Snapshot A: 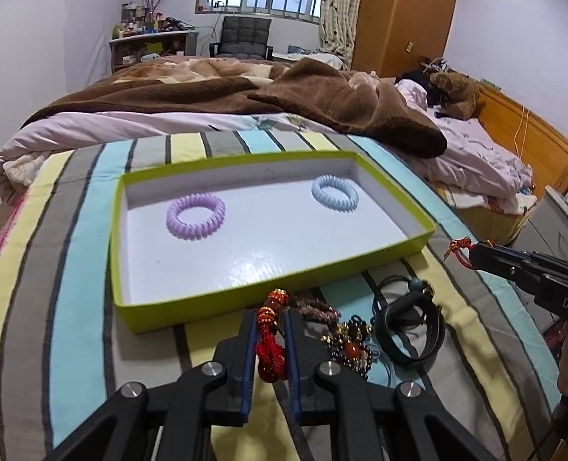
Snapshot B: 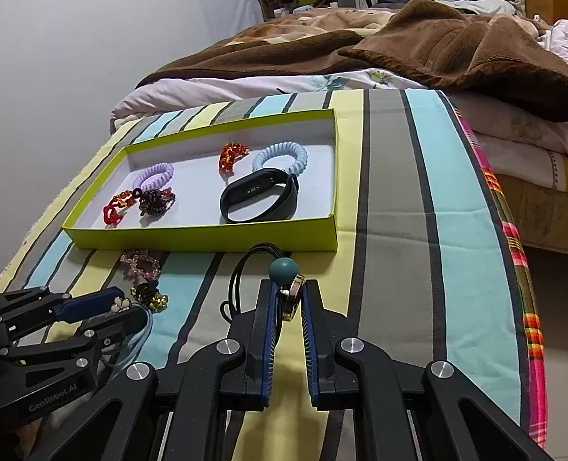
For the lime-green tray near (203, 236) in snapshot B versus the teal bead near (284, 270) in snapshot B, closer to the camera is the teal bead.
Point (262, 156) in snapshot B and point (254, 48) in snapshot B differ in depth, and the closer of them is point (262, 156) in snapshot B.
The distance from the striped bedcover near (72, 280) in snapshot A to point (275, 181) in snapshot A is 227 mm.
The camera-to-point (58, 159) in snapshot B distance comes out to 1026 mm.
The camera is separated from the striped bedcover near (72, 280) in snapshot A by 155 mm.
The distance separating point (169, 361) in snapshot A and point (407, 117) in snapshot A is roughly 652 mm.
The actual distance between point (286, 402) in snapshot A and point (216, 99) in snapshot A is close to 731 mm.
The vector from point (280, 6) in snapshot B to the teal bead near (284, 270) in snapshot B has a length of 2728 mm.
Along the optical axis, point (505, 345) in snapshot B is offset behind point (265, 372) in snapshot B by 46 mm.
